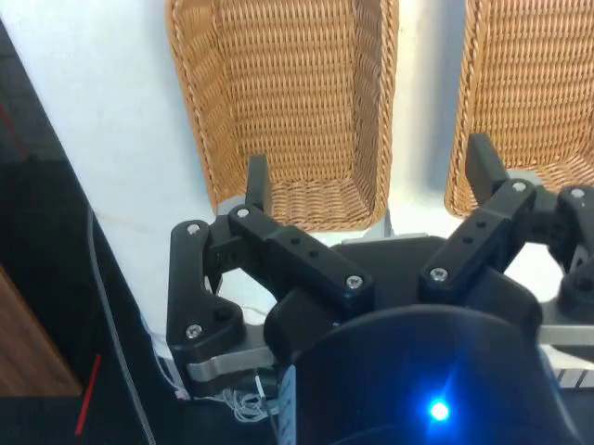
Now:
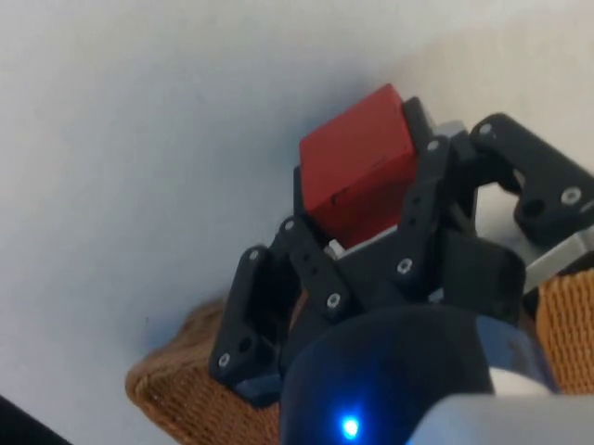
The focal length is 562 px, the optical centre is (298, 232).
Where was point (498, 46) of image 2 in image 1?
out of view
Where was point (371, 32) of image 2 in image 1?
out of view
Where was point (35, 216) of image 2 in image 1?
out of view
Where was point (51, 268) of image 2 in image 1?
out of view
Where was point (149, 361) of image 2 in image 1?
out of view
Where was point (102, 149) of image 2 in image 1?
out of view
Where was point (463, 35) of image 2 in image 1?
out of view
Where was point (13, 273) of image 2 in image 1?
out of view
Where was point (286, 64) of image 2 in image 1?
out of view
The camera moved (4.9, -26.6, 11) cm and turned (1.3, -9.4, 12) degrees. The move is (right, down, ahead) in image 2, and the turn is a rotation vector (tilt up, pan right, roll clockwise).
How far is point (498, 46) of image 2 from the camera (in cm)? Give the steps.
Same point in image 1: out of view, so can't triangulate
Estimated depth ≈ 27.7 cm
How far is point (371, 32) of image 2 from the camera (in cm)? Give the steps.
Same point in image 1: out of view, so can't triangulate
Estimated depth ≈ 27.1 cm
